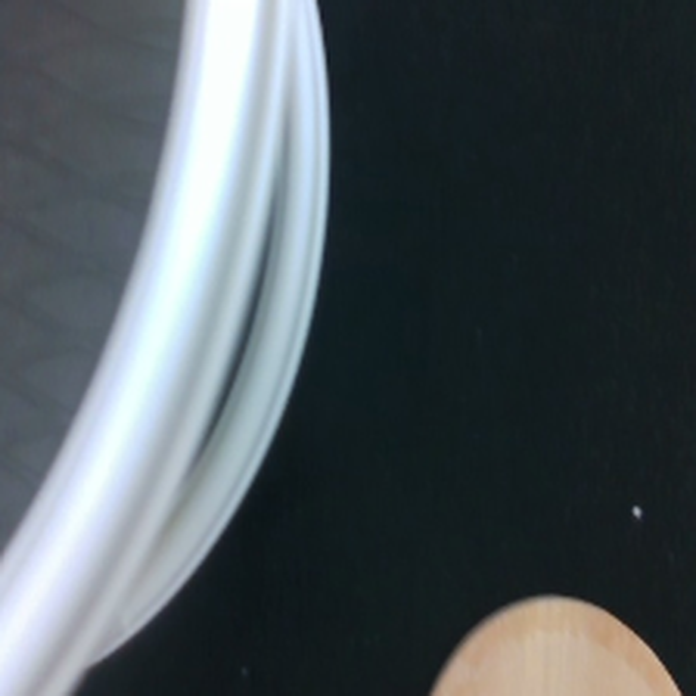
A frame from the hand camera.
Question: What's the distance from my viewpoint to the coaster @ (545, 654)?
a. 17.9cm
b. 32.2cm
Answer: b

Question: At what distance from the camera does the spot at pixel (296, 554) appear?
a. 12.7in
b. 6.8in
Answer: a

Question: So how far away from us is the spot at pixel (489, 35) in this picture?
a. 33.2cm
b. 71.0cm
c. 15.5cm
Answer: a

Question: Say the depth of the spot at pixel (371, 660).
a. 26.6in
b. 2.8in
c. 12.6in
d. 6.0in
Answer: c

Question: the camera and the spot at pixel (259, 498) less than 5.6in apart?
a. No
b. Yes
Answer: a

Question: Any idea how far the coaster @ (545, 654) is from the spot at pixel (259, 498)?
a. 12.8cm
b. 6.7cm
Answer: a

